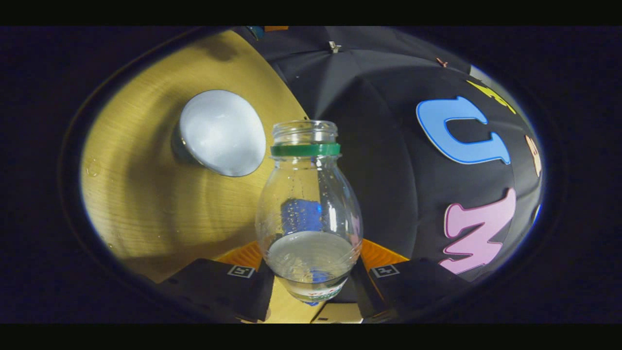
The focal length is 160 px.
point (408, 211) z distance from camera: 35 centimetres
point (356, 277) z distance from camera: 8 centimetres
point (288, 277) z distance from camera: 8 centimetres
point (408, 245) z distance from camera: 34 centimetres
point (301, 277) z distance from camera: 8 centimetres
point (281, 129) z distance from camera: 8 centimetres
spatial distance point (281, 129) to point (301, 277): 10 centimetres
point (280, 276) depth (from camera): 8 centimetres
